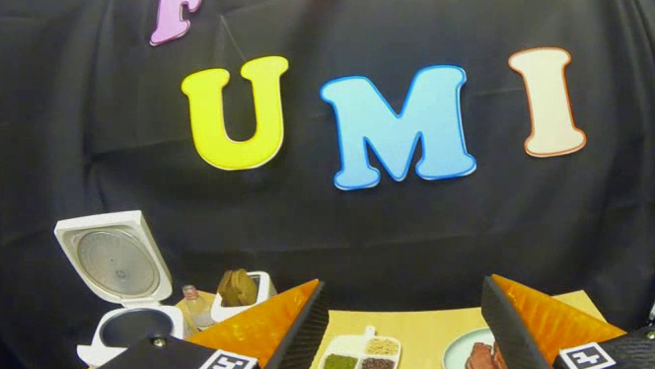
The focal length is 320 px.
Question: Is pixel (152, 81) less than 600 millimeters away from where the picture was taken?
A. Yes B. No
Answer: B. No

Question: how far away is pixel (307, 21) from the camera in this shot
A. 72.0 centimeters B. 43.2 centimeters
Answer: A. 72.0 centimeters

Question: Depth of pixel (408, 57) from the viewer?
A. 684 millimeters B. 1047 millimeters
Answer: A. 684 millimeters

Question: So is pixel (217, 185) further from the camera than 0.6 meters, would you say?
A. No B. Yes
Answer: B. Yes

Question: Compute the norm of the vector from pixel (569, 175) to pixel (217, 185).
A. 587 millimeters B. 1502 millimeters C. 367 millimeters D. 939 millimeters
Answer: D. 939 millimeters

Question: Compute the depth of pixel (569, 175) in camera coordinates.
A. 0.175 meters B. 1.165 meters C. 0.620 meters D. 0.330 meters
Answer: C. 0.620 meters

